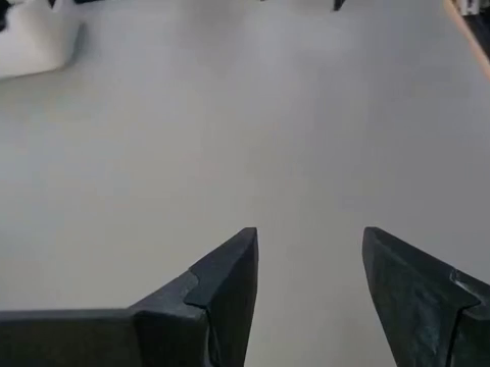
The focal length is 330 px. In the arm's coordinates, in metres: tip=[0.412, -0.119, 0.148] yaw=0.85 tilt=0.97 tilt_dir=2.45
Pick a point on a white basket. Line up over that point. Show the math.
White basket: at (30, 49)
Where the gripper would land: (304, 336)
Offset right in the picture ≈ -0.304 m
Offset up in the picture ≈ 0.300 m
Picture right, in the arm's axes = (cos(yaw), sin(yaw)) = (cos(0.85), sin(0.85)) = (0.660, 0.751)
Picture up, in the arm's axes = (-sin(yaw), cos(yaw)) = (-0.751, 0.660)
Move = offset right × picture right + offset up × picture up = -0.304 × (0.660, 0.751) + 0.300 × (-0.751, 0.660) = (-0.426, -0.030) m
New position = tip + move = (0.412, -0.119) + (-0.426, -0.030) = (-0.014, -0.149) m
Distance to move = √((-0.426)² + (-0.030)²) = 0.427 m
Lined up before the move (within 0.02 m)? 0.427 ≥ 0.02, so no
